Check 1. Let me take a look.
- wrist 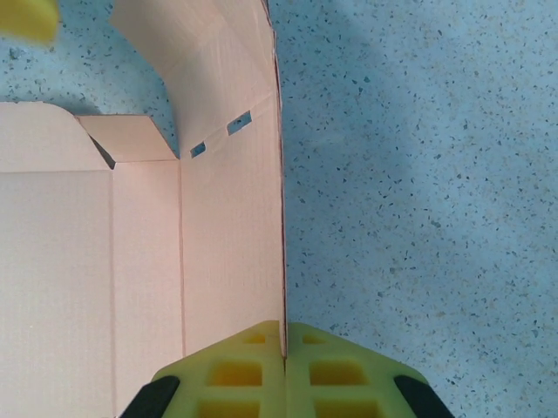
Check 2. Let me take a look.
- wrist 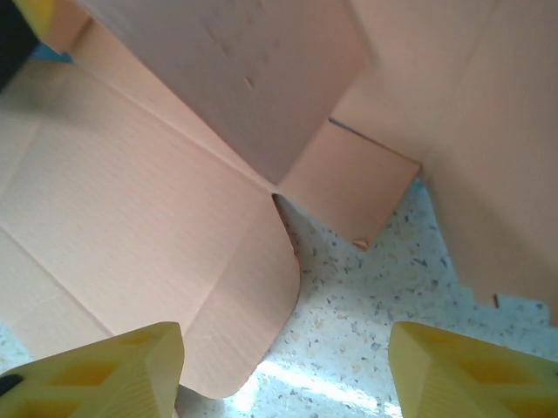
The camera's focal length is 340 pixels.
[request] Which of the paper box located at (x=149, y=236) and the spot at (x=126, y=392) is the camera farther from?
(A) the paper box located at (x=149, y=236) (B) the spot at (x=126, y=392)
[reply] (A) the paper box located at (x=149, y=236)
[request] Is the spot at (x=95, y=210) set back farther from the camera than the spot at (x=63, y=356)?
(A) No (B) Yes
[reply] (B) Yes
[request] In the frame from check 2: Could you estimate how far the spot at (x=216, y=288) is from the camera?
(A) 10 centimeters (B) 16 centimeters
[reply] (B) 16 centimeters
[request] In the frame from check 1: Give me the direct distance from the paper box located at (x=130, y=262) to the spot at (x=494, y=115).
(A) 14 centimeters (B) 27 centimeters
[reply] (B) 27 centimeters
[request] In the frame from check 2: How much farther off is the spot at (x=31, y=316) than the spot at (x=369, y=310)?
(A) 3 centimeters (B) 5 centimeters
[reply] (B) 5 centimeters
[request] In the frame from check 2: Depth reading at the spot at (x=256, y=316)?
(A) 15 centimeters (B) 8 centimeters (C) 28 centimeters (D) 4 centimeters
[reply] (A) 15 centimeters
